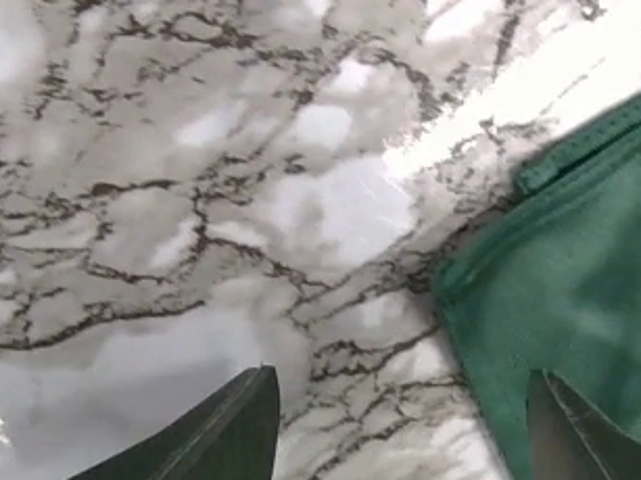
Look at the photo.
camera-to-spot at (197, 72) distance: 145 millimeters.
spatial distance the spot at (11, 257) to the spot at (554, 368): 116 millimeters.
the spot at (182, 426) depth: 114 millimeters.
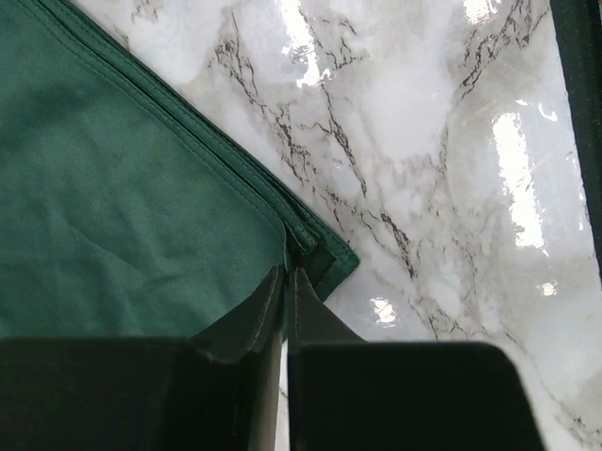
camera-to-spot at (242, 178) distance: 162 millimeters.
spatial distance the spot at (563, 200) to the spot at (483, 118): 42 millimeters.
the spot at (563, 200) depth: 134 millimeters.
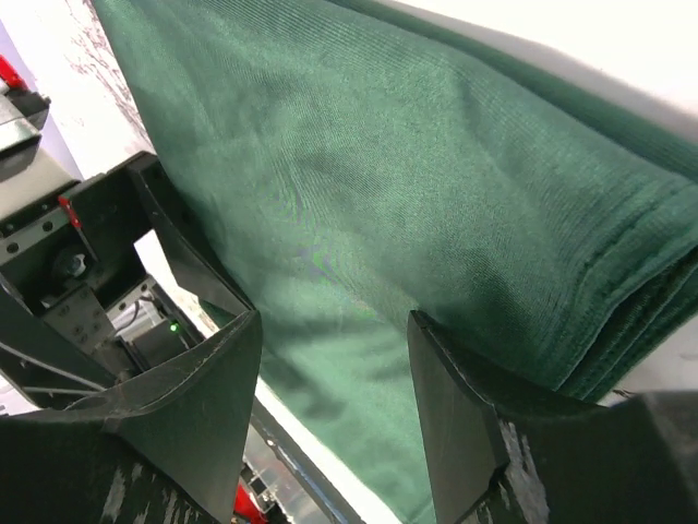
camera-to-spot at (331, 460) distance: 364 millimeters.
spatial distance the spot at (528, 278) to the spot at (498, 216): 16 millimeters.
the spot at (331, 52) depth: 112 millimeters.
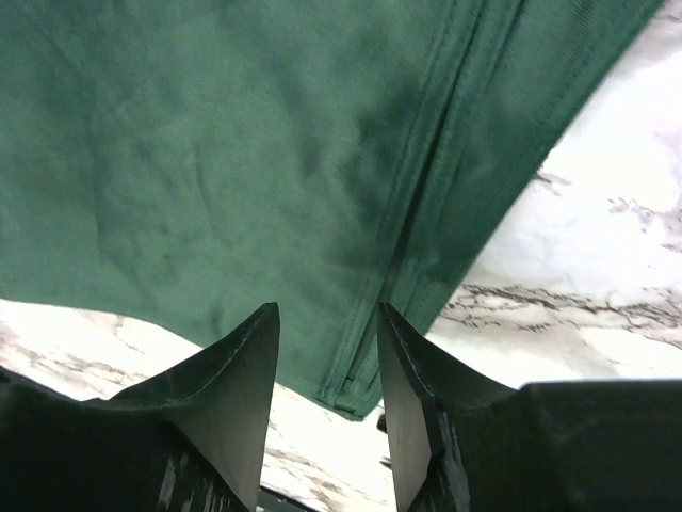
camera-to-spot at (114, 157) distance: 178 millimeters.
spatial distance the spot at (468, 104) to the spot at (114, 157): 146 millimeters.
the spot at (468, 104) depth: 118 millimeters.
